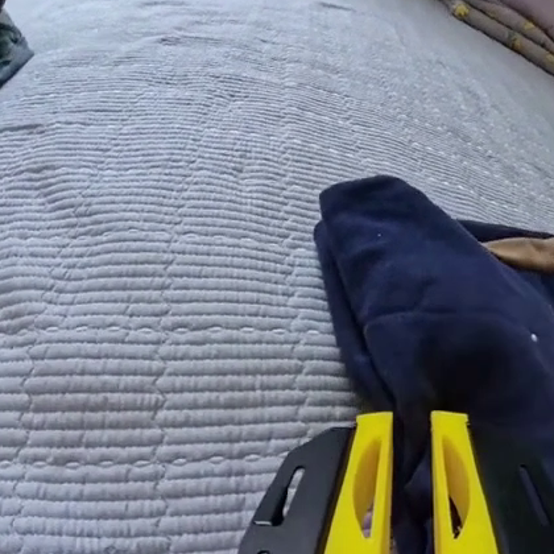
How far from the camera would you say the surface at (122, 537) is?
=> Roughly 14 cm
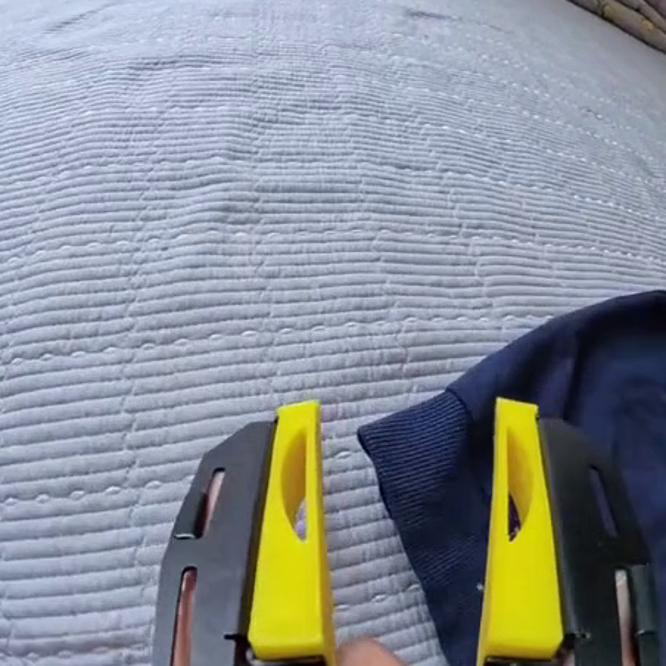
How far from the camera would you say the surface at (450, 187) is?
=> Roughly 32 cm
